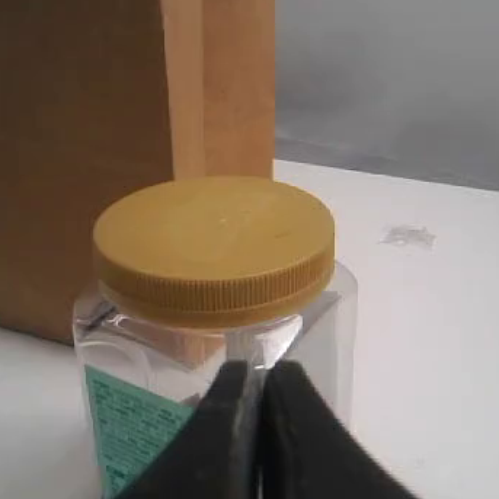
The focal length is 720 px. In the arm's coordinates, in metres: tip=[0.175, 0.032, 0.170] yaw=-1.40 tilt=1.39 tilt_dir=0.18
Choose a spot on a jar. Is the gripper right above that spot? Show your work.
Jar: pixel (216, 296)
Going straight down, the gripper lands: below the picture
Offset right in the picture ≈ -0.014 m
Offset up in the picture ≈ 0.109 m
Picture right, in the arm's axes = (cos(yaw), sin(yaw)) = (cos(-1.40), sin(-1.40)) = (0.170, -0.985)
Picture up, in the arm's axes = (-sin(yaw), cos(yaw)) = (0.985, 0.170)
Move = offset right * picture right + offset up * picture up = -0.014 * (0.170, -0.985) + 0.109 * (0.985, 0.170) = (0.105, 0.032) m
Target = tip + move = (0.175, 0.032) + (0.105, 0.032) = (0.280, 0.064) m
Distance to move = sqrt(0.105^2 + 0.032^2) = 0.110 m
Lined up (within 0.02 m)? 0.110 >= 0.02, so no
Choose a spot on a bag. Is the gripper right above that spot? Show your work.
Bag: pixel (35, 121)
Going straight down, the gripper lands: below the picture
Offset right in the picture ≈ -0.122 m
Offset up in the picture ≈ 0.295 m
Picture right, in the arm's axes = (cos(yaw), sin(yaw)) = (cos(-1.40), sin(-1.40)) = (0.170, -0.985)
Picture up, in the arm's axes = (-sin(yaw), cos(yaw)) = (0.985, 0.170)
Move = offset right * picture right + offset up * picture up = -0.122 * (0.170, -0.985) + 0.295 * (0.985, 0.170) = (0.270, 0.170) m
Target = tip + move = (0.175, 0.032) + (0.270, 0.170) = (0.445, 0.202) m
Distance to move = sqrt(0.270^2 + 0.170^2) = 0.319 m
Lined up (within 0.02 m)? 0.319 >= 0.02, so no
